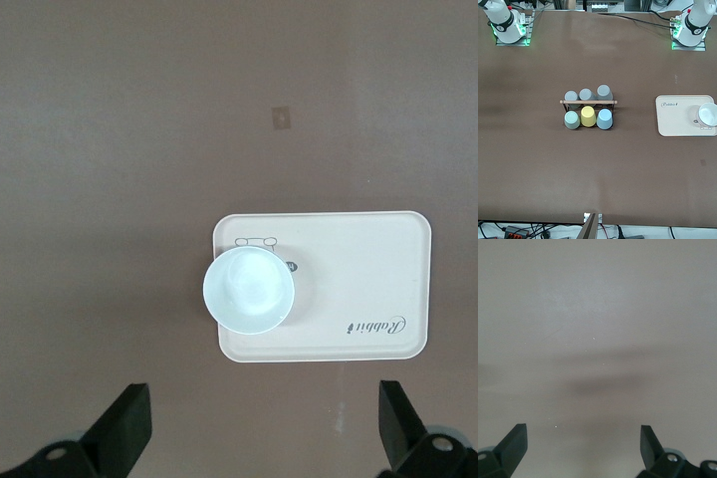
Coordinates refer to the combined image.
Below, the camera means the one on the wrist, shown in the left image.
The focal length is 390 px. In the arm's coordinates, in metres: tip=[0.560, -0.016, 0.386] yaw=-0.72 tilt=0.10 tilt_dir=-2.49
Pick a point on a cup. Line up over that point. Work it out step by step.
Cup: at (249, 291)
Going straight down, the gripper lands at: (288, 236)
Error right in the image ≈ -0.057 m
Error up in the image ≈ -0.074 m
Image right, in the arm's axes = (cos(yaw), sin(yaw)) = (cos(-0.72), sin(-0.72)) = (0.752, -0.659)
Image up, in the arm's axes = (-sin(yaw), cos(yaw)) = (0.659, 0.752)
Move = error right × image right + error up × image up = -0.057 × (0.752, -0.659) + (-0.074) × (0.659, 0.752) = (-0.092, -0.018) m
Goal = tip + move = (0.560, -0.016) + (-0.092, -0.018) = (0.468, -0.034) m
Distance to move = √((-0.092)² + (-0.018)²) = 0.094 m
Lined up before the move (within 0.02 m)? 0.094 ≥ 0.02, so no
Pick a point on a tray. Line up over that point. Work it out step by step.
Tray: at (367, 289)
Going straight down, the gripper lands at: (288, 236)
Error right in the image ≈ 0.113 m
Error up in the image ≈ -0.078 m
Image right, in the arm's axes = (cos(yaw), sin(yaw)) = (cos(-0.72), sin(-0.72)) = (0.752, -0.659)
Image up, in the arm's axes = (-sin(yaw), cos(yaw)) = (0.659, 0.752)
Move = error right × image right + error up × image up = 0.113 × (0.752, -0.659) + (-0.078) × (0.659, 0.752) = (0.034, -0.133) m
Goal = tip + move = (0.560, -0.016) + (0.034, -0.133) = (0.594, -0.149) m
Distance to move = √(0.034² + (-0.133)²) = 0.137 m
Lined up before the move (within 0.02 m)? 0.137 ≥ 0.02, so no
